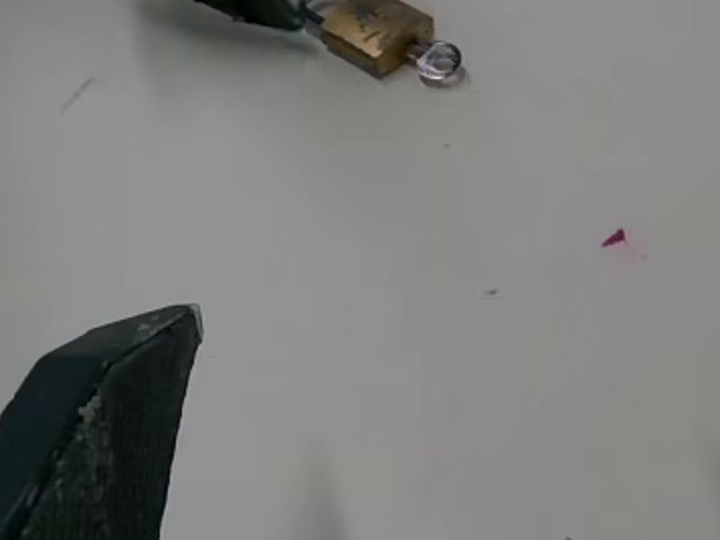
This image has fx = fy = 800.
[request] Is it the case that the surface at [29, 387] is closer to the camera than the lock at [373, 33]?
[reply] yes
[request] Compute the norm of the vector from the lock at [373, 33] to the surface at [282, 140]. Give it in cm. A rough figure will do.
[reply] ~4 cm
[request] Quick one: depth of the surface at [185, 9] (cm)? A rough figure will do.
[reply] ~25 cm
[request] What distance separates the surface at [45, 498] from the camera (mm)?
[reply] ~62 mm
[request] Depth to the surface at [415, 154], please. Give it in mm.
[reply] ~209 mm
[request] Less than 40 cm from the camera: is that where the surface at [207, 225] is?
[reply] yes
